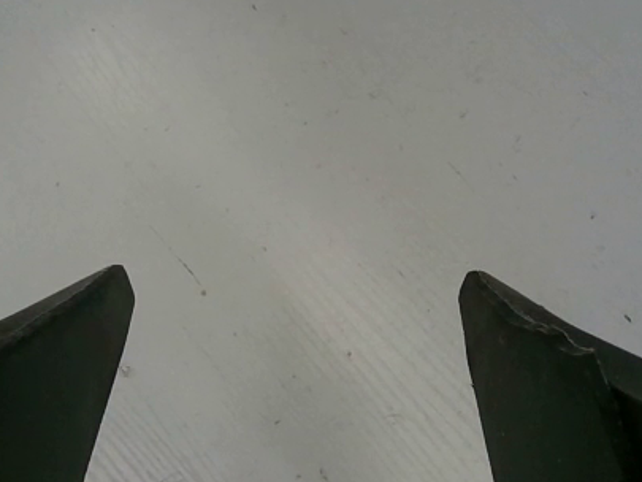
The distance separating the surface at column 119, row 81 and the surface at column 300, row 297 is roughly 0.144 m.
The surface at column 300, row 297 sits 0.289 m from the camera.
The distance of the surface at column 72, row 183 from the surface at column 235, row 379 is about 0.123 m.
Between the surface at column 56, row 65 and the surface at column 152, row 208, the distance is 0.094 m.
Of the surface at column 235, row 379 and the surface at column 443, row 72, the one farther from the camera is the surface at column 443, row 72.
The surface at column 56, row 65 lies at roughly 0.314 m from the camera.
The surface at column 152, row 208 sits 0.297 m from the camera.
